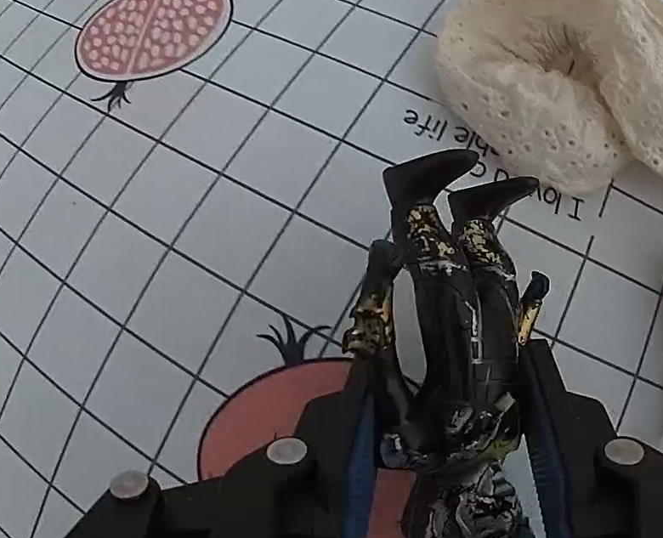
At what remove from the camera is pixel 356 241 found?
0.519 feet

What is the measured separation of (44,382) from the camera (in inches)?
5.96

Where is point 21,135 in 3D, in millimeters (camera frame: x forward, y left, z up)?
(184, 131, 49)

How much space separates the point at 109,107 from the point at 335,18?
0.095 metres

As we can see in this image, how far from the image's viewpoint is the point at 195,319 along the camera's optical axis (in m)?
0.154

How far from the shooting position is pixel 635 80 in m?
0.123

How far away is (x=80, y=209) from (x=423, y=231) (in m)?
0.126

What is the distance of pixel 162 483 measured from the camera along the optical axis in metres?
0.140

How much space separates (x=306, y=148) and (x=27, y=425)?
13.4 centimetres

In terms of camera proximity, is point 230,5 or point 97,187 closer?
point 97,187

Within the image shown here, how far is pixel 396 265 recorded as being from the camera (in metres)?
0.112

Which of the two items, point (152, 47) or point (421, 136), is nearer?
point (421, 136)

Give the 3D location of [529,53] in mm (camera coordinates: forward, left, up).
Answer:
(162, -67, 75)

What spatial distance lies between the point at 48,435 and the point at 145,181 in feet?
0.299

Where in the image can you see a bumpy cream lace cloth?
(579,70)

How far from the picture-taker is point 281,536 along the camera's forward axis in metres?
0.069

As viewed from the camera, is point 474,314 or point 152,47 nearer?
point 474,314

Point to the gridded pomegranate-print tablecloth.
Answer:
(110,165)

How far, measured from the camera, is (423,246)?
0.107m
